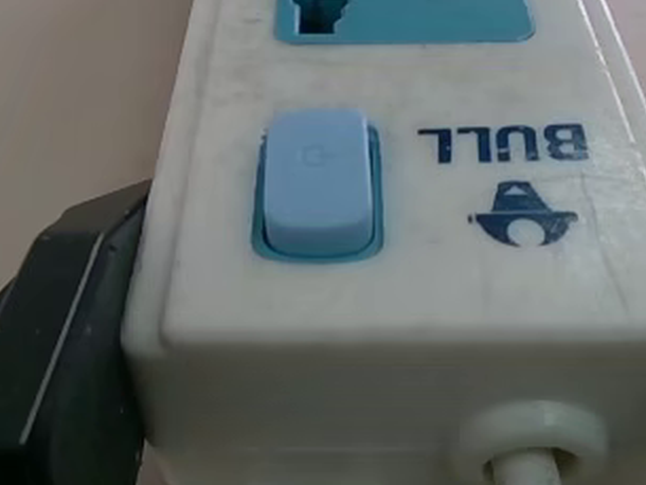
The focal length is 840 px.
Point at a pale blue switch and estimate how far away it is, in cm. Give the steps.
Pixel: (318, 185)
Endpoints: (257, 184), (378, 184)
Apparent size = 378 - 257 = 121 px
Physical size ≈ 1.2 cm
Depth = focal length × physical size / apparent size = 840 × 1.2 / 121 = 8.3 cm
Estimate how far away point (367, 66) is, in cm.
9.9
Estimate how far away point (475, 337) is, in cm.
7.4
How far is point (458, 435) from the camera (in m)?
0.081
